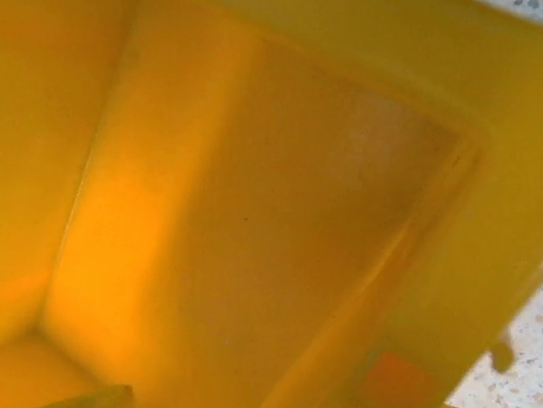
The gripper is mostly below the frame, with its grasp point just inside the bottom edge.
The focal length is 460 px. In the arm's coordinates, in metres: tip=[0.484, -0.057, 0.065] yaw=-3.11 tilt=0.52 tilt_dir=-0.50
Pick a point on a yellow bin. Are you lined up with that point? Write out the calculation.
Yellow bin: pixel (258, 186)
Spot straight below the gripper: (310, 325)
Error right in the picture ≈ -0.016 m
Error up in the picture ≈ 0.040 m
Picture right, in the arm's axes = (cos(yaw), sin(yaw)) = (cos(-3.11), sin(-3.11)) = (-1.000, -0.032)
Picture up, in the arm's axes = (-sin(yaw), cos(yaw)) = (0.032, -1.000)
Move = error right × picture right + error up × picture up = -0.016 × (-1.000, -0.032) + 0.040 × (0.032, -1.000) = (0.017, -0.039) m
New position = tip + move = (0.484, -0.057) + (0.017, -0.039) = (0.501, -0.096) m
Length of the move = √(0.017² + (-0.039)²) = 0.043 m
Lined up (within 0.02 m)? 0.043 ≥ 0.02, so no
